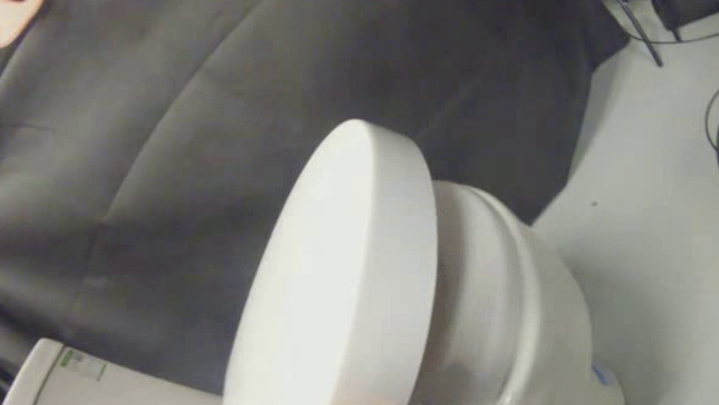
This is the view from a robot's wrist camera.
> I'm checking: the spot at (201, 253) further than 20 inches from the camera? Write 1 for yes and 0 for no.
1
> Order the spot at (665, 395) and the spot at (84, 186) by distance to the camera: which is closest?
The spot at (665, 395)
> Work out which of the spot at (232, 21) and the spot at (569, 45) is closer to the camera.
The spot at (232, 21)
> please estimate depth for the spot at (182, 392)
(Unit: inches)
18.4 inches
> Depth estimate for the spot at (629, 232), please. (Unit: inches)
20.3 inches
